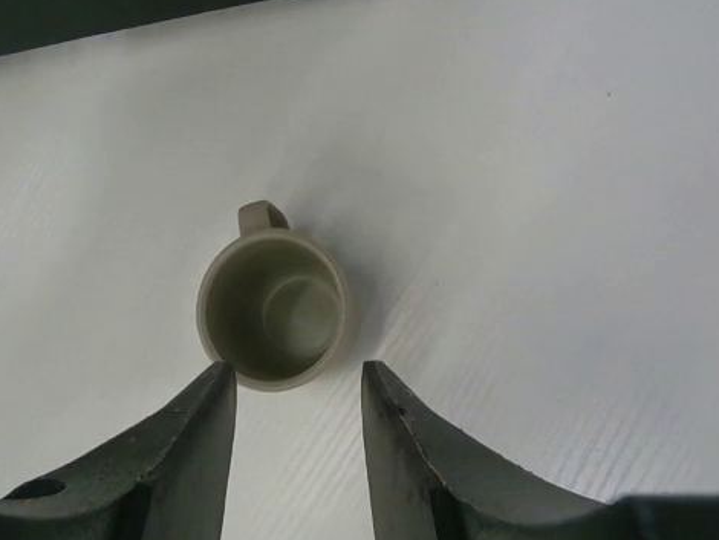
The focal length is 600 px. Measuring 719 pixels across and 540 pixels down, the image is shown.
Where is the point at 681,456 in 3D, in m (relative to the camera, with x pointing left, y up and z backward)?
(-0.134, -0.078, -0.257)

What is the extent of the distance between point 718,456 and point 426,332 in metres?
0.130

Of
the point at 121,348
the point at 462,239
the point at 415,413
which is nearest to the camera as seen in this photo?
the point at 415,413

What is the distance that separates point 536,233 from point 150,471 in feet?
0.768

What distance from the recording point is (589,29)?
0.951 ft

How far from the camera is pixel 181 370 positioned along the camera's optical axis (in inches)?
11.88

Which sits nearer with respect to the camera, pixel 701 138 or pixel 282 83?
pixel 701 138

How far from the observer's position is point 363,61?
0.308 meters

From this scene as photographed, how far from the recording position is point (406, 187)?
0.966ft

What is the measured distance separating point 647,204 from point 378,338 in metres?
0.133

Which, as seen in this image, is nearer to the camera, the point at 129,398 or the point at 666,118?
the point at 666,118

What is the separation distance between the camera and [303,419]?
28.7cm

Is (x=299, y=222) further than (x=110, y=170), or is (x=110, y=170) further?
(x=110, y=170)

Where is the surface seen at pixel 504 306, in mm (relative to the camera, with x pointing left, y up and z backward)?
(-65, -17, -279)

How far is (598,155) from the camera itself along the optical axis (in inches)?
11.06

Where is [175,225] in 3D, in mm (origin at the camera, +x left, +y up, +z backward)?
(98, 24, -314)

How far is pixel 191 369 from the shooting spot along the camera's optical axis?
0.986 ft

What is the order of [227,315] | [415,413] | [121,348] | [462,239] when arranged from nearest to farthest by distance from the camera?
[415,413], [227,315], [462,239], [121,348]

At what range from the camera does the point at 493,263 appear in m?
0.282

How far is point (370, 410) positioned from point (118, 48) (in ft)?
0.970

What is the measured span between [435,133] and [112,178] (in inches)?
6.95

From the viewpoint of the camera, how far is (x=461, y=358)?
0.278 m

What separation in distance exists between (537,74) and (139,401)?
25.5cm
